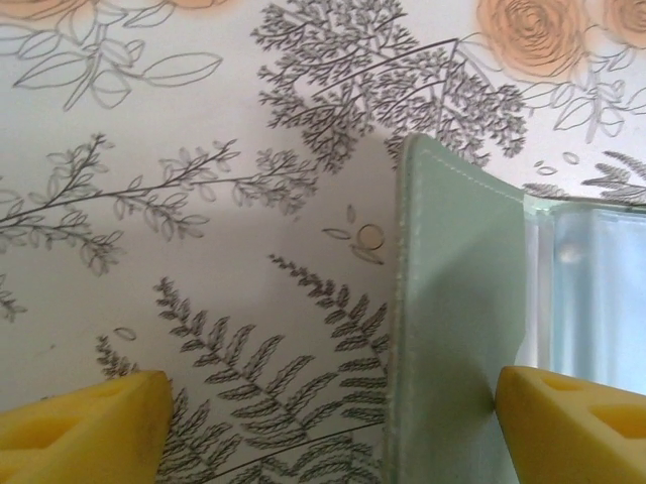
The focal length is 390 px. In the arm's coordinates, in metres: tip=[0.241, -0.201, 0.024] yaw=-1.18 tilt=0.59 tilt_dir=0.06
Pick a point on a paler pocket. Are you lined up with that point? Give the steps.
Paler pocket: at (596, 292)
Spot straight below the gripper: (324, 375)
Error right in the image ≈ 0.084 m
Error up in the image ≈ 0.020 m
Image right, in the arm's axes = (cos(yaw), sin(yaw)) = (cos(-1.18), sin(-1.18)) = (0.381, -0.925)
Image up, in the arm's axes = (-sin(yaw), cos(yaw)) = (0.925, 0.381)
Move = error right × image right + error up × image up = 0.084 × (0.381, -0.925) + 0.020 × (0.925, 0.381) = (0.051, -0.070) m
New position = tip + move = (0.241, -0.201) + (0.051, -0.070) = (0.292, -0.271) m
Length of the move = √(0.051² + (-0.070)²) = 0.087 m
Lined up (within 0.02 m)? 0.087 ≥ 0.02, so no
